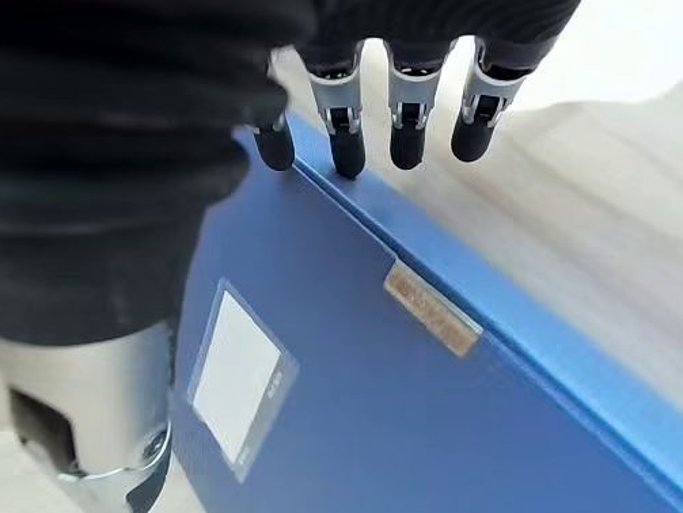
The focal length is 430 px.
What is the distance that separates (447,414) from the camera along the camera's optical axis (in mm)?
119

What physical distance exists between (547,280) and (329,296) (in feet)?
0.414

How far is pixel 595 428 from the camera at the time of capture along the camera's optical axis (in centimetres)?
9.0

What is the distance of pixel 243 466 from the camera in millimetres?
208

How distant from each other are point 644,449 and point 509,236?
15.2cm

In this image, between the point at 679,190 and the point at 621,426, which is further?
the point at 679,190

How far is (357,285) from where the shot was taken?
0.137 meters

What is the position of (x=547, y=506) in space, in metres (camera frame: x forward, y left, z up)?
(0.098, -0.046, -0.056)

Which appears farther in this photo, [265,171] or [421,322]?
[265,171]

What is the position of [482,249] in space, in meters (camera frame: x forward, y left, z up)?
(0.234, -0.075, 0.004)

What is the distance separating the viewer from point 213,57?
50mm

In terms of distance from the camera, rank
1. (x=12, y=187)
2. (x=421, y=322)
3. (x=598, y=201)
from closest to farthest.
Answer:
(x=12, y=187), (x=421, y=322), (x=598, y=201)

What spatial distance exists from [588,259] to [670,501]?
0.463 feet

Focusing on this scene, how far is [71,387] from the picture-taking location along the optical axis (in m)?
0.056

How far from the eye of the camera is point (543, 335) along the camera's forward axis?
0.380 ft

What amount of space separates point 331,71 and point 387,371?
0.091m

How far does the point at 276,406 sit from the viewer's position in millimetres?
177

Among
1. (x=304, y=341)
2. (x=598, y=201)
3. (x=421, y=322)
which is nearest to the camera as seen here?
(x=421, y=322)

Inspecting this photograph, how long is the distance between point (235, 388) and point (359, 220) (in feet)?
0.375

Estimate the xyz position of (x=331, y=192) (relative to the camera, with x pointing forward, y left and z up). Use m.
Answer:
(0.140, 0.003, 0.021)

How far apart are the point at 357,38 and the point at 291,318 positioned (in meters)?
0.106

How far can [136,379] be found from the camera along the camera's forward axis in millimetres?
62
